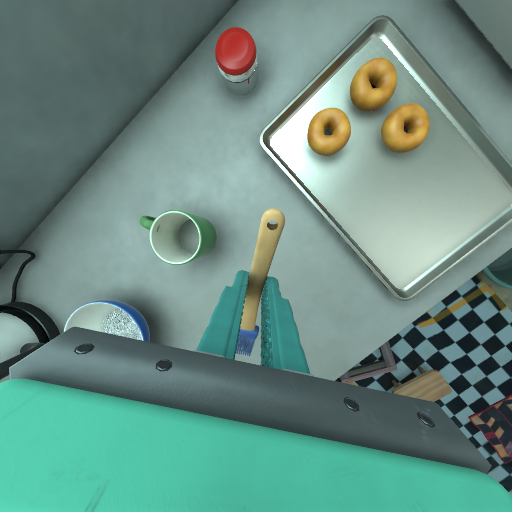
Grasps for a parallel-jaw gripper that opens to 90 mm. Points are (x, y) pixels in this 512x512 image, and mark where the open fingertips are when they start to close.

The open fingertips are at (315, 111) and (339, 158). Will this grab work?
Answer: Yes

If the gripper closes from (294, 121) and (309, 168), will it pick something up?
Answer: No

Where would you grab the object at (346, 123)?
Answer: [[303, 123], [349, 149]]

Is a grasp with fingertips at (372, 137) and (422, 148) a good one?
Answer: Yes

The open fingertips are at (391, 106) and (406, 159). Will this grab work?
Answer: Yes

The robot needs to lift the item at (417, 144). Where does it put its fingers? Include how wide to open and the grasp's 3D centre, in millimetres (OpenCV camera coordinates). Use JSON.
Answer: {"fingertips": [[384, 110], [416, 155]], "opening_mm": 90, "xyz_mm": [238, -202, 353]}

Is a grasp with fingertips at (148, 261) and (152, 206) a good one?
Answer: No

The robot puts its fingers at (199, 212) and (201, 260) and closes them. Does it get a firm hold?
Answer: Yes

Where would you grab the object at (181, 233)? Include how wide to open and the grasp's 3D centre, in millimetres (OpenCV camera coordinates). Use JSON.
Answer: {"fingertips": [[195, 212], [199, 260]], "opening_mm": 90, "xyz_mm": [-110, -36, 404]}

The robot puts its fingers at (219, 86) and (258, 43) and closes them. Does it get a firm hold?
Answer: Yes

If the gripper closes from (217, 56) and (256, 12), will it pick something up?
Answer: No

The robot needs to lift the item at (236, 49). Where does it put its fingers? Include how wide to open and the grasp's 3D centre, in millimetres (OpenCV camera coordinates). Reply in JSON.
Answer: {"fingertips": [[213, 71], [263, 56]], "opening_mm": 83, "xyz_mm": [-28, -302, 338]}

